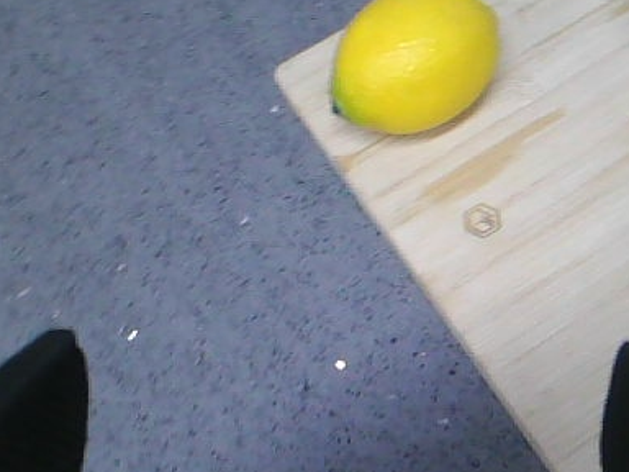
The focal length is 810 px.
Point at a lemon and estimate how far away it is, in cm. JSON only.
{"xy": [418, 54], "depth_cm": 35.1}
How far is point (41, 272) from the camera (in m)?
0.407
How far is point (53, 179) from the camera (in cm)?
43.6
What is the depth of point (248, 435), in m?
0.352
